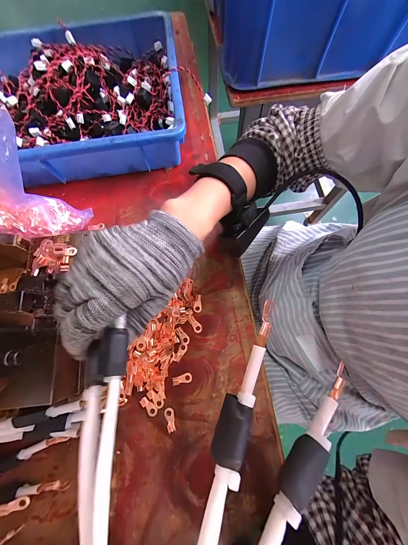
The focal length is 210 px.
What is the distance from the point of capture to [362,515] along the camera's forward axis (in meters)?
0.195

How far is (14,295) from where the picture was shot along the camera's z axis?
21.0 cm

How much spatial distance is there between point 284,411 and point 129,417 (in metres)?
0.265

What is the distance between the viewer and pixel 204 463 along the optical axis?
0.246 metres

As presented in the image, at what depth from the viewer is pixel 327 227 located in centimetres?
45.0

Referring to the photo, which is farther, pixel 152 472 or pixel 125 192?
pixel 125 192

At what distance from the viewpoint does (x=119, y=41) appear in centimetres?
39.0

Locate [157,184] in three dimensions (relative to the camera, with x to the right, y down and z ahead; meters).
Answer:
(-0.081, -0.152, 0.358)

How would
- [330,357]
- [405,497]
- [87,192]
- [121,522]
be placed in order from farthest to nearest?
[87,192] > [330,357] > [121,522] > [405,497]

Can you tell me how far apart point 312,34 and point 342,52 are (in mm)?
69

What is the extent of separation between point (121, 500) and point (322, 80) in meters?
0.736

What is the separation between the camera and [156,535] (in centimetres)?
22.9

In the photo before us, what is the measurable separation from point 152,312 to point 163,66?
42.5cm

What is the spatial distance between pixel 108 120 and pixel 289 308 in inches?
16.98

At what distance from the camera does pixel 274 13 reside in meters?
0.324

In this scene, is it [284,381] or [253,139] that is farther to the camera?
[284,381]

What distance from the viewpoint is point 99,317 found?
13.8cm

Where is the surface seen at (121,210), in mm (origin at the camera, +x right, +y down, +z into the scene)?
(-139, -104, 349)

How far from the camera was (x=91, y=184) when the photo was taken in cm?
36.0

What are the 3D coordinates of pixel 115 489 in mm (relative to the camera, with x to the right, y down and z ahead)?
(-103, 252, 242)

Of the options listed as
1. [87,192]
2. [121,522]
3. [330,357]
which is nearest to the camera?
[121,522]

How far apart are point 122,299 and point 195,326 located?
0.536 feet

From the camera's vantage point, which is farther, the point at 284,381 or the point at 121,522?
the point at 284,381
